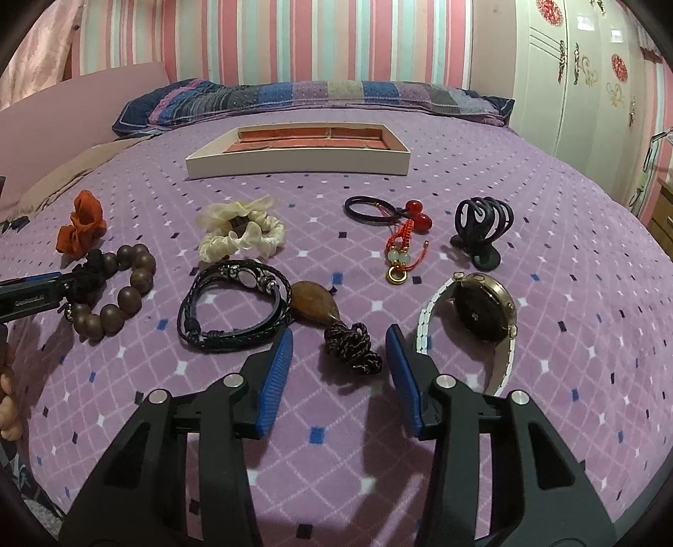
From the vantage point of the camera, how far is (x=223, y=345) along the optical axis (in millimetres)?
125

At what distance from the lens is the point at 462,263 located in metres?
0.181

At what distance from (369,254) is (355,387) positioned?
0.100 meters

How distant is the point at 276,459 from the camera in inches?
3.59

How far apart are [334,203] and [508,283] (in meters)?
0.176

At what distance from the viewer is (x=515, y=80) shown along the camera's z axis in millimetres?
836

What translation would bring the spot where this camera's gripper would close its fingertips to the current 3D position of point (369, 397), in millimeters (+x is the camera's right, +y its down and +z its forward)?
(15, 26, -16)

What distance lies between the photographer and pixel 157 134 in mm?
892

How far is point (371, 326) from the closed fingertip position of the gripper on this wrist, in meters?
0.022

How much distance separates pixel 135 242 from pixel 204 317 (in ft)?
0.500

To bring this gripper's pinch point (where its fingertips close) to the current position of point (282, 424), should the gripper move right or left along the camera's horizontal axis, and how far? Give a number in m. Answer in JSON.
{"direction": "left", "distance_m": 0.026}

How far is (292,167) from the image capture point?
0.332 meters

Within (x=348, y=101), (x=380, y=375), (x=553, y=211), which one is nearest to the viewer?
(x=380, y=375)

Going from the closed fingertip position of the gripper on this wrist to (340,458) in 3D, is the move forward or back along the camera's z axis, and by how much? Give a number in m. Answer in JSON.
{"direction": "back", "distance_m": 0.037}

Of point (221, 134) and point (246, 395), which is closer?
point (246, 395)

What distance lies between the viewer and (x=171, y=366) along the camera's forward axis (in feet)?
0.385

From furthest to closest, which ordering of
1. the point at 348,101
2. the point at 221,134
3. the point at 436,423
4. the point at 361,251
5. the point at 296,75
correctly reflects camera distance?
the point at 296,75 → the point at 348,101 → the point at 221,134 → the point at 361,251 → the point at 436,423

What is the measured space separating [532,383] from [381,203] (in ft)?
0.661

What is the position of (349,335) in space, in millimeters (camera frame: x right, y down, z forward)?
(6, 30, 112)

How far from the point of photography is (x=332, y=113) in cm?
86.2

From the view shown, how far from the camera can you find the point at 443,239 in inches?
8.09

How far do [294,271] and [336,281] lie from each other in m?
0.030

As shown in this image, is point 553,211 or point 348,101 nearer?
point 553,211

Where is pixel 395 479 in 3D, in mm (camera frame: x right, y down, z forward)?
(26, 93, 84)

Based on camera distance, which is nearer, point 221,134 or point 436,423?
point 436,423

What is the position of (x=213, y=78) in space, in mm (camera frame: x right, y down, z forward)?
(-890, -1382, 1367)
